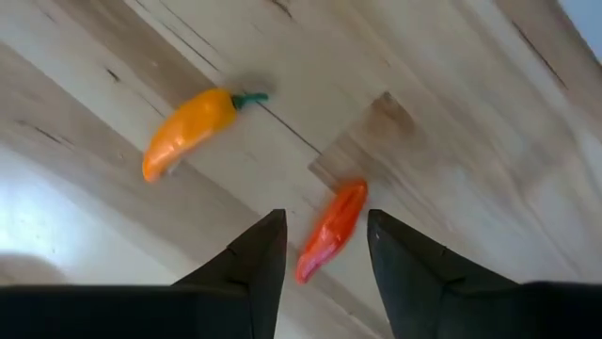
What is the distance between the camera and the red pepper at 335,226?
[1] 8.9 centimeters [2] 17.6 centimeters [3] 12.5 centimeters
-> 3
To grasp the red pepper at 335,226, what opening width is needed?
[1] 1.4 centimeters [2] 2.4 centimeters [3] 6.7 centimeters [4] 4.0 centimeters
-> 1
